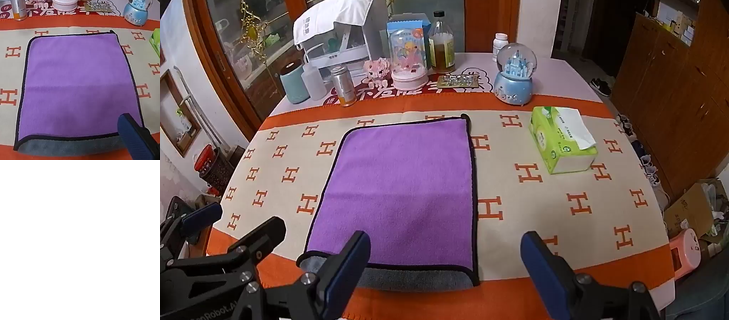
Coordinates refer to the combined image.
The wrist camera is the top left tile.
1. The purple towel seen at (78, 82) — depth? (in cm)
About 37.4 cm.
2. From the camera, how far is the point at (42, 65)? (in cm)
About 38.7 cm.
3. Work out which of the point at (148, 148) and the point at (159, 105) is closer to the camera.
The point at (148, 148).
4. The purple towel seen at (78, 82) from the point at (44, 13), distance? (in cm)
About 33.5 cm.
